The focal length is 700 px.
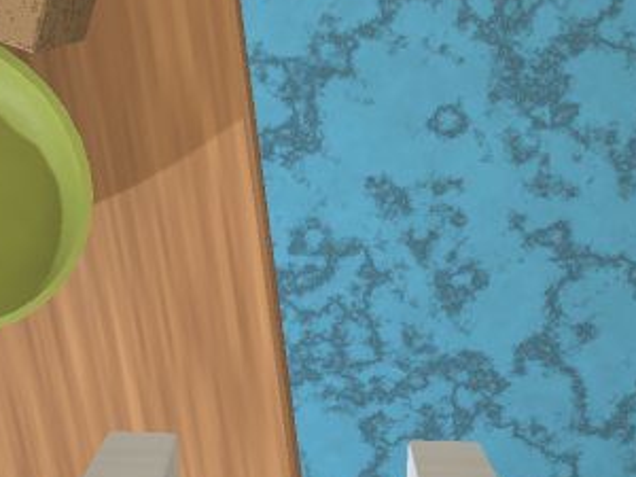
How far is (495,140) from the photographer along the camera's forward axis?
1130 mm

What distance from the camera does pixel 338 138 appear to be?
1120mm

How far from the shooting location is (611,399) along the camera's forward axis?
130.1cm

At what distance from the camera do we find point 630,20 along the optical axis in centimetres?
107.0

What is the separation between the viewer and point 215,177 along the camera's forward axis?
0.224m

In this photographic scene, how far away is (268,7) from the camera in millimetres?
1044

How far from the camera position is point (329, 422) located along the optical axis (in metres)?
1.303
